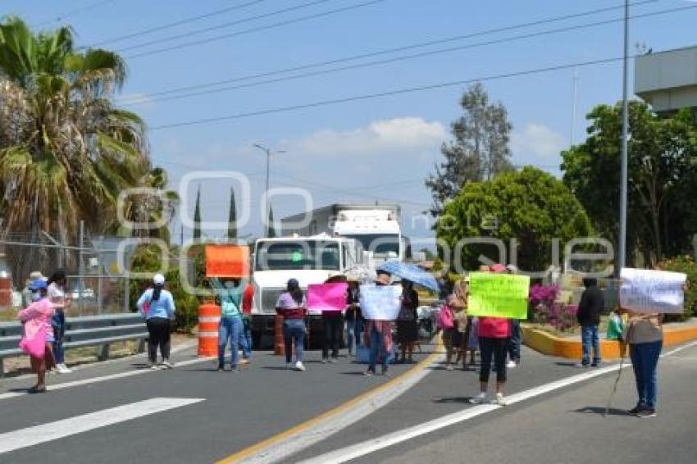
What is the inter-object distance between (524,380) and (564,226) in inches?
1283

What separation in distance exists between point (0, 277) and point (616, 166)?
22.7m

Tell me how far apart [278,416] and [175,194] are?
30.4m

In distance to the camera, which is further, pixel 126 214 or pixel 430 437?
pixel 126 214

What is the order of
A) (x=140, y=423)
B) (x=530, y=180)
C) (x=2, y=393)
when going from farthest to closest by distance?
1. (x=530, y=180)
2. (x=2, y=393)
3. (x=140, y=423)

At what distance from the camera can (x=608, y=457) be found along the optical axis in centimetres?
858

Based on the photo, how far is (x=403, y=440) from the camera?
30.8 feet

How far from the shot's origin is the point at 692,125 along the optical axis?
115 feet

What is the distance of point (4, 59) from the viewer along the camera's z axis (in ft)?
75.8

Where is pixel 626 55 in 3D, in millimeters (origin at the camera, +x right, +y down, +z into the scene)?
(8224, -5220, 28656)

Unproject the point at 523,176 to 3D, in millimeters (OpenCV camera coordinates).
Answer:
(8685, -2746, 48125)

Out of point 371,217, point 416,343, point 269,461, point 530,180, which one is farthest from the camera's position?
point 530,180

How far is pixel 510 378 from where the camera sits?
50.3 feet

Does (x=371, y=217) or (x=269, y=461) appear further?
(x=371, y=217)

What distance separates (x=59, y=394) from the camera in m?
13.2

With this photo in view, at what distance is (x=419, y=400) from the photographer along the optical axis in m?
12.5

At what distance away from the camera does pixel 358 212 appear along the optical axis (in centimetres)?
3312

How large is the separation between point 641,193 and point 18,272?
23594 millimetres

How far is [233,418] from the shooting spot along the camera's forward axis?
10.9 metres

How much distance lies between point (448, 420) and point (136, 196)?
58.1 ft

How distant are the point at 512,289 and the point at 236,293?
5.85 m

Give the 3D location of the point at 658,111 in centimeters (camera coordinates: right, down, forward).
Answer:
(1333, -517, 4178)
